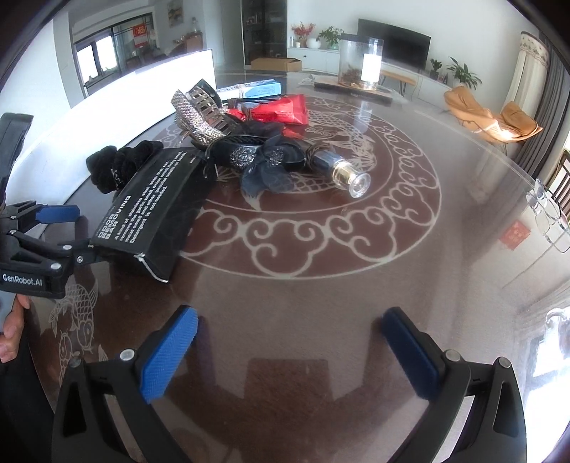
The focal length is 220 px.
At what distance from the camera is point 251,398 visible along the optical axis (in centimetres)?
9.0

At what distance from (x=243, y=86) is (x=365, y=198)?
29.2 centimetres

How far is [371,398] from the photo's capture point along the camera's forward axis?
0.088m

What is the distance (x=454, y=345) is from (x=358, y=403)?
0.073 metres

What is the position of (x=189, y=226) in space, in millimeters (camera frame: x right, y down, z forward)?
(-69, -13, 142)

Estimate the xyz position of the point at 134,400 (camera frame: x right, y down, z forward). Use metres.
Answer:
(-0.045, 0.046, 0.040)

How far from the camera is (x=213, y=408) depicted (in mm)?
85

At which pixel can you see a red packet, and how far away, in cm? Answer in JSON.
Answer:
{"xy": [281, 108], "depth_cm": 22.2}

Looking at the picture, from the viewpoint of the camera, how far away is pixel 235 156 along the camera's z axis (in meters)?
0.140

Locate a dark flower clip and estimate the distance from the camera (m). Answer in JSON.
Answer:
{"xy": [273, 167], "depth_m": 0.157}

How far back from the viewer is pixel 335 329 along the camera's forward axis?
11.1cm

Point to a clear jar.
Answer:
[361,63]

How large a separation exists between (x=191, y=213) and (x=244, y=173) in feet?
0.154

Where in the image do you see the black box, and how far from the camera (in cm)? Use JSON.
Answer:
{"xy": [153, 210], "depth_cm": 11.4}

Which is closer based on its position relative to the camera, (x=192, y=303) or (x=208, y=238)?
(x=192, y=303)

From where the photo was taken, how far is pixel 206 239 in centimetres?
14.4

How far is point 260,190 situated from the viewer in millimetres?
166

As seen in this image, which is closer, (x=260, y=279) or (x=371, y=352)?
(x=371, y=352)

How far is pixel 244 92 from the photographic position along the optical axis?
11.39 inches

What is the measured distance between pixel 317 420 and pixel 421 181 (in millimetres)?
219

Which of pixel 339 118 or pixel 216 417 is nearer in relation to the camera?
pixel 216 417

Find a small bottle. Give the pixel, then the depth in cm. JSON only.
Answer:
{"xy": [344, 172], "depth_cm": 15.2}
